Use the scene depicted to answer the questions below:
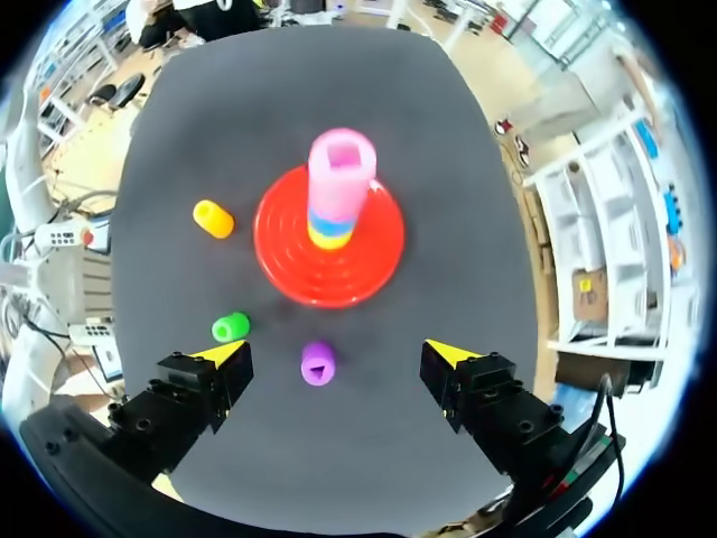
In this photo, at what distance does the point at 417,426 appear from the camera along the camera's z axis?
0.250 meters

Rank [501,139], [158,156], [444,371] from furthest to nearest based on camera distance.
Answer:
[501,139], [158,156], [444,371]

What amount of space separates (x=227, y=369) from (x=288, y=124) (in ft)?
1.043

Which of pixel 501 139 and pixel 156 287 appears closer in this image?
pixel 156 287

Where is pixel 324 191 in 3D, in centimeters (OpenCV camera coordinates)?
(-1.2, -3.9, 12.7)

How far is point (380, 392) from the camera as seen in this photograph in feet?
0.832

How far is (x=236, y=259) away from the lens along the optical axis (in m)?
0.259

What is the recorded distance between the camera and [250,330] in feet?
0.817

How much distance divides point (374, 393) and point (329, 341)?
0.087 meters

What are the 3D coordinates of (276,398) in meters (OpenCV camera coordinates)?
(-0.082, 0.163, 0.241)

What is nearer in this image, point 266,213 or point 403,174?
point 266,213

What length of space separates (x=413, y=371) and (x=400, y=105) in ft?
1.261

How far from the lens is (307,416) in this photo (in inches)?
9.49

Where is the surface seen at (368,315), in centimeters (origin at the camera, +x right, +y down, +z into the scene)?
(2.6, 6.1, 26.4)

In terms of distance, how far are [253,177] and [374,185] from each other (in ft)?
0.500

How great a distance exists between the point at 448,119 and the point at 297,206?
29.2 centimetres

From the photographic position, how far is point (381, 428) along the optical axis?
0.246m

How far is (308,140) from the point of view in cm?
28.7

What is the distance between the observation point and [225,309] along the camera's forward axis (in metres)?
0.250

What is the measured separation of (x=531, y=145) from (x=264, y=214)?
6.327ft

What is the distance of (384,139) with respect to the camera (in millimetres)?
297

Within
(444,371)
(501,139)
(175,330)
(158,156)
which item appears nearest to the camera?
(444,371)

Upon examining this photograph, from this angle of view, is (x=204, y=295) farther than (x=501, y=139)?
No
